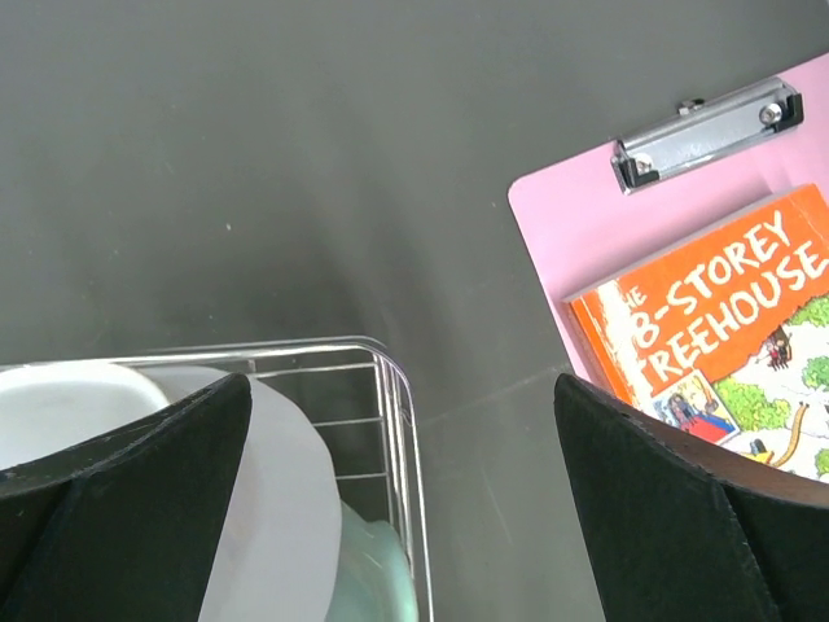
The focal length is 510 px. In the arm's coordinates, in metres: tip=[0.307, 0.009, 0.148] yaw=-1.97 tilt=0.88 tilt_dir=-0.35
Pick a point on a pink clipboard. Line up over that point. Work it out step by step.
Pink clipboard: pixel (586, 230)
Going straight down, the gripper lands at: (419, 354)
Error right in the image ≈ 0.090 m
Error up in the image ≈ 0.069 m
Image right, in the arm's axes = (cos(yaw), sin(yaw)) = (cos(-1.97), sin(-1.97)) = (-0.389, -0.921)
Image up, in the arm's axes = (-sin(yaw), cos(yaw)) = (0.921, -0.389)
Move = error right * image right + error up * image up = 0.090 * (-0.389, -0.921) + 0.069 * (0.921, -0.389) = (0.029, -0.110) m
Goal = tip + move = (0.307, 0.009) + (0.029, -0.110) = (0.336, -0.101) m
Length of the move = sqrt(0.029^2 + (-0.110)^2) = 0.114 m
Lined up already (within 0.02 m)? 0.114 >= 0.02, so no
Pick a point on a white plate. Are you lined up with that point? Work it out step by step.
White plate: pixel (56, 404)
Going straight down, the gripper lands at: (419, 354)
Error right in the image ≈ -0.129 m
Error up in the image ≈ -0.013 m
Image right, in the arm's axes = (cos(yaw), sin(yaw)) = (cos(-1.97), sin(-1.97)) = (-0.389, -0.921)
Image up, in the arm's axes = (-sin(yaw), cos(yaw)) = (0.921, -0.389)
Move = error right * image right + error up * image up = -0.129 * (-0.389, -0.921) + (-0.013) * (0.921, -0.389) = (0.038, 0.124) m
Goal = tip + move = (0.307, 0.009) + (0.038, 0.124) = (0.345, 0.133) m
Length of the move = sqrt(0.038^2 + 0.124^2) = 0.130 m
Lined up (within 0.02 m)? 0.130 >= 0.02, so no
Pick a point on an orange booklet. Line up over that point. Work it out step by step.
Orange booklet: pixel (706, 336)
Going straight down, the gripper lands at: (419, 354)
Error right in the image ≈ 0.144 m
Error up in the image ≈ 0.012 m
Image right, in the arm's axes = (cos(yaw), sin(yaw)) = (cos(-1.97), sin(-1.97)) = (-0.389, -0.921)
Image up, in the arm's axes = (-sin(yaw), cos(yaw)) = (0.921, -0.389)
Move = error right * image right + error up * image up = 0.144 * (-0.389, -0.921) + 0.012 * (0.921, -0.389) = (-0.045, -0.137) m
Goal = tip + move = (0.307, 0.009) + (-0.045, -0.137) = (0.262, -0.128) m
Length of the move = sqrt((-0.045)^2 + (-0.137)^2) = 0.144 m
Lined up already (within 0.02 m)? 0.144 >= 0.02, so no
